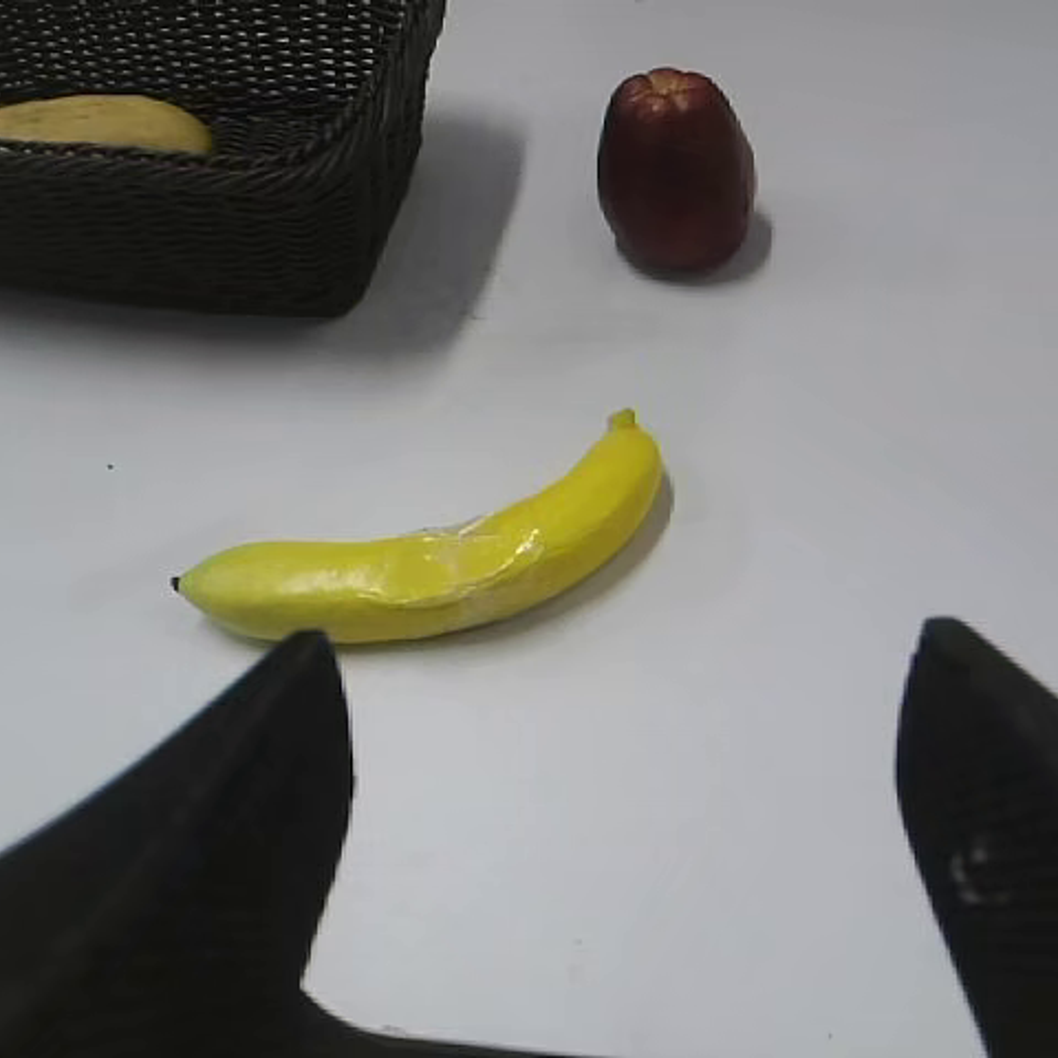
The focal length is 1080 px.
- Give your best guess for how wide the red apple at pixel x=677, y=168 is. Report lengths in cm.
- 6.8 cm
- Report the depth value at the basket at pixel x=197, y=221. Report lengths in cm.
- 42.7 cm
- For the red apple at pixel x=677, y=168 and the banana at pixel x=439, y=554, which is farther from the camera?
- the red apple
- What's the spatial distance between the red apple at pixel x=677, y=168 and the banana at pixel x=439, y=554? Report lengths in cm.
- 19.6 cm
